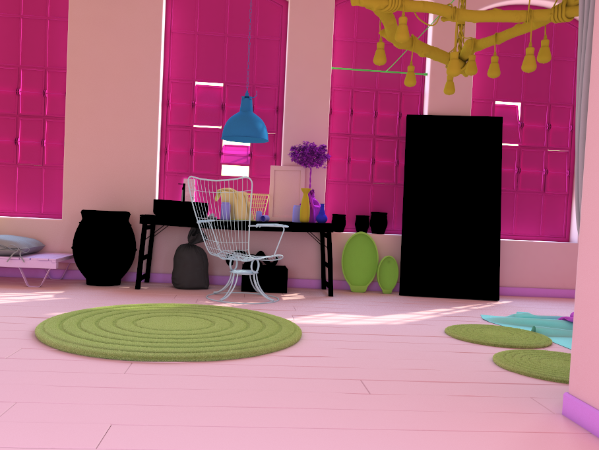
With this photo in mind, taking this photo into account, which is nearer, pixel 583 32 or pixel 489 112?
pixel 583 32

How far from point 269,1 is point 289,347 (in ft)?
16.2

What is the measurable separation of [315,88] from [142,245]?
2796 mm

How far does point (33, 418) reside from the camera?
2.41 meters

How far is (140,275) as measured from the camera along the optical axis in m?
6.36

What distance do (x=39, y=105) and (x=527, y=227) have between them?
20.8 ft

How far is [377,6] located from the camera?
409 centimetres

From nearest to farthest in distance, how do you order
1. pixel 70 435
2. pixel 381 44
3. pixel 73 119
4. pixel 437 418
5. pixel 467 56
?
pixel 70 435, pixel 437 418, pixel 381 44, pixel 467 56, pixel 73 119

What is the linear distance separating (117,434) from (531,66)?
3.60 meters

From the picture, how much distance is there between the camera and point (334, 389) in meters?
3.04

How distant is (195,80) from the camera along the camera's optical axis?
23.8 feet

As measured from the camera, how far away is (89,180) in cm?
695

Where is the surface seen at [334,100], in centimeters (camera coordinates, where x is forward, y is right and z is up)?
(741, 44, 156)

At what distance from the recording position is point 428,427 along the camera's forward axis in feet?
8.37

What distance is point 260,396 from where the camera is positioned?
9.36ft

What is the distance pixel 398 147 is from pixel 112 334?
4740 mm

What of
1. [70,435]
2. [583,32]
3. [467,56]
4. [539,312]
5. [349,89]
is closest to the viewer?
[70,435]

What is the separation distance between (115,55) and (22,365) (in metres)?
4.72

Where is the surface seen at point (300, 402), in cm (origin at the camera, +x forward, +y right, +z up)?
(279, 0, -85)

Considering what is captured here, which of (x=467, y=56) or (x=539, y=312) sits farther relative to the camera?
(x=539, y=312)

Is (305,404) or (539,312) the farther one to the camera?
(539,312)

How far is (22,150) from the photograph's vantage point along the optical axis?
707 cm

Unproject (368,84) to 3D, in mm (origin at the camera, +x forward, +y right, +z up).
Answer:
(7449, 870, 1774)
